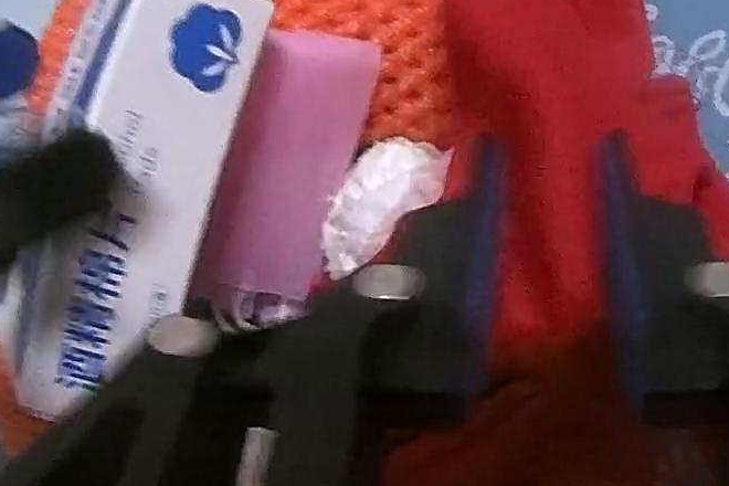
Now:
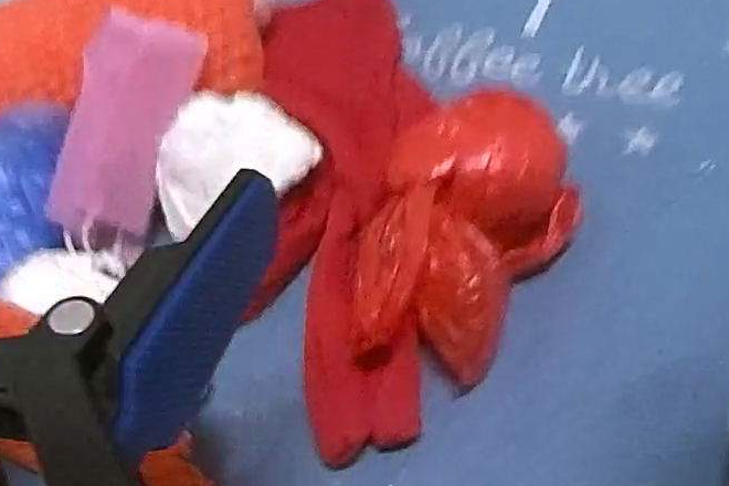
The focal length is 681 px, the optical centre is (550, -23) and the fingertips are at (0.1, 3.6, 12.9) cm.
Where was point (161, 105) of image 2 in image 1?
[327, 148]
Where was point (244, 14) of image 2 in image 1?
[437, 3]
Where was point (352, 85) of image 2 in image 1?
[591, 115]
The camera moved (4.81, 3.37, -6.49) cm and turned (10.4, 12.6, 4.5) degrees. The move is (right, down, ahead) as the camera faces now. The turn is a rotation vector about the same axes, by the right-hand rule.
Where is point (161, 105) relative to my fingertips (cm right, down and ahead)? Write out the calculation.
Match in image 1: (327, 148)
Lens distortion: noticeable, but triangulation still works here
Corrected for the turn = (327, 148) rotated by (-10.4, -12.6, -4.5) degrees = (143, 342)
Disparity in y = 342 - 105 = 237 px
Pixels from centre = 342 - (-23) = 365 px
Depth = (focal length * move down - pixels from centre * move ahead) / disparity = (681 * 3.37 - 365 * (-6.49)) / 237 = (2294.97 - (-2368.85)) / 237 = 4663.82 / 237 = 19.7 cm
Right of the camera ≈ -12.9 cm
Down from the camera ≈ 4.3 cm
From the fingertips = (right, down, depth) - fingertips = (-12.9, 4.3, 19.7) - (0.1, 3.6, 12.9) = (-13.0, 0.7, 6.8) cm
Is that point where the fingertips would close? no
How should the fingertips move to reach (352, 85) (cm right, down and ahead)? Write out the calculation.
Match in image 1: (591, 115)
Lens distortion: small
Corrected for the turn = (591, 115) rotated by (-10.4, -12.6, -4.5) degrees = (455, 255)
Disparity in y = 255 - 85 = 170 px
Pixels from centre = 255 - (-23) = 278 px
Depth = (focal length * move down - pixels from centre * move ahead) / disparity = (681 * 3.37 - 278 * (-6.49)) / 170 = (2294.97 - (-1804.22)) / 170 = 4099.19 / 170 = 24.1 cm
Right of the camera ≈ -7.3 cm
Down from the camera ≈ 4.0 cm
From the fingertips = (right, down, depth) - fingertips = (-7.3, 4.0, 24.1) - (0.1, 3.6, 12.9) = (-7.4, 0.4, 11.2) cm
Is that point where the fingertips would close? no
